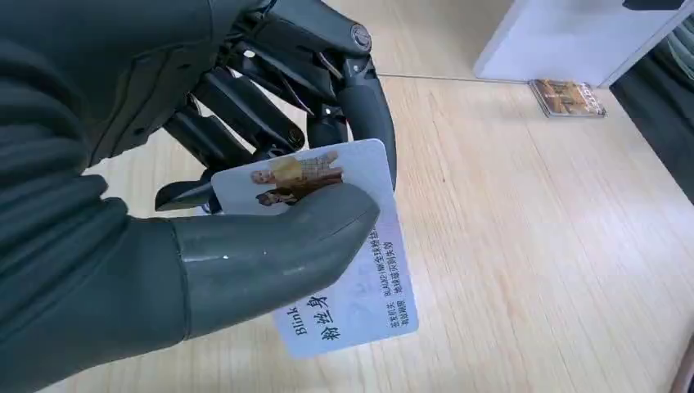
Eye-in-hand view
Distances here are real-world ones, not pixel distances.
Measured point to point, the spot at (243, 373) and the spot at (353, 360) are 2.7 in apart.
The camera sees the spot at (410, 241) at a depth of 11.2 in.
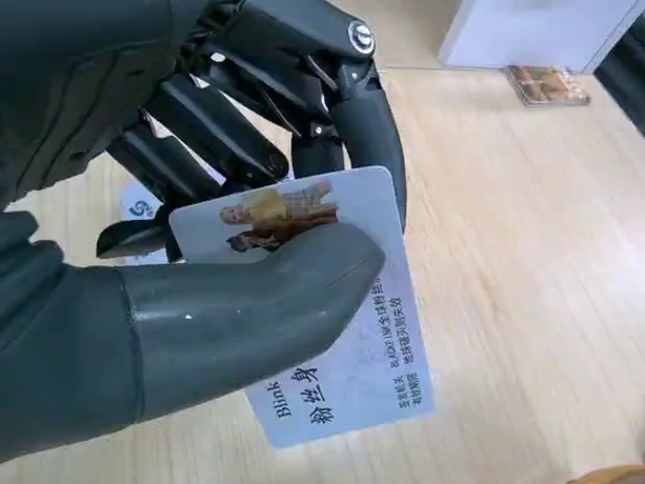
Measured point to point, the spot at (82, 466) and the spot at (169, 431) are 1.5 in apart.
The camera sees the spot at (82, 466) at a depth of 8.3 in.
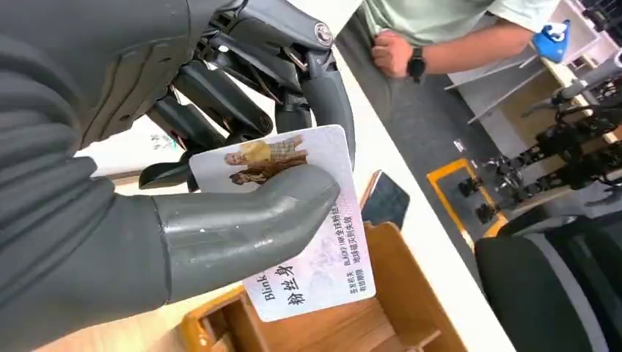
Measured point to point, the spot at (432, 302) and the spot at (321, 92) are 8.4 in apart.
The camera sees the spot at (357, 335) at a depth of 11.2 in.
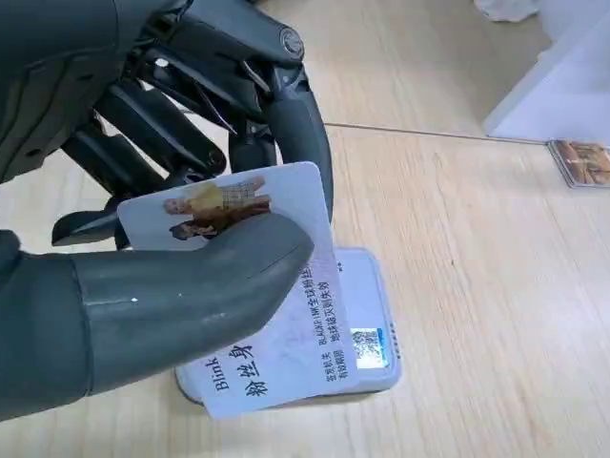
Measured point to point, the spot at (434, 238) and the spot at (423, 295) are 2.1 in apart.
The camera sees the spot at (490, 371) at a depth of 11.5 in.
